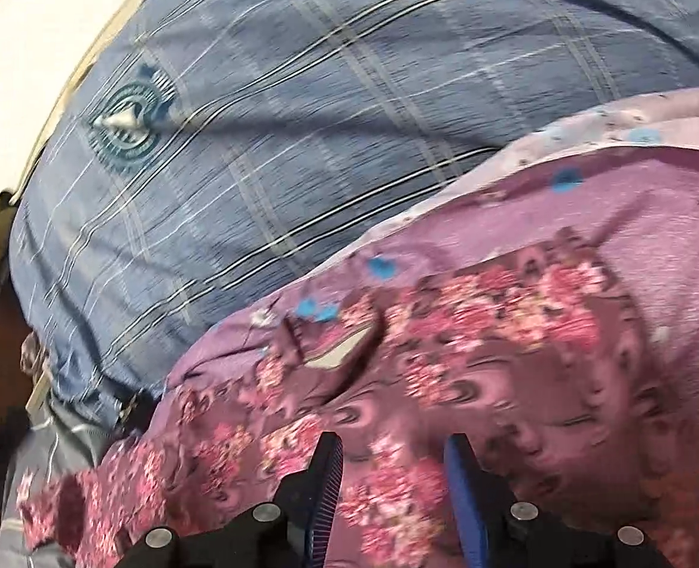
How much distance separates the camera from the big blue checked cloth at pixel (320, 116)? Use meters. Number only. 0.288
Tell me the distance from the viewpoint to the small mauve garment at pixel (500, 344). Use meters. Number only. 0.156
From where this photo was taken, how far away is pixel (198, 482)? Use meters. Number only. 0.233
What's the distance to pixel (437, 237) from the camera position? Use meters. Number only. 0.256
Can you tell me which is farther away, pixel (150, 131) or pixel (241, 553)? pixel (150, 131)
In this image, which is closer: pixel (422, 518) or pixel (241, 106)? pixel (422, 518)
In this picture, how far from the camera is pixel (524, 171)? Use meters. Number only. 0.230
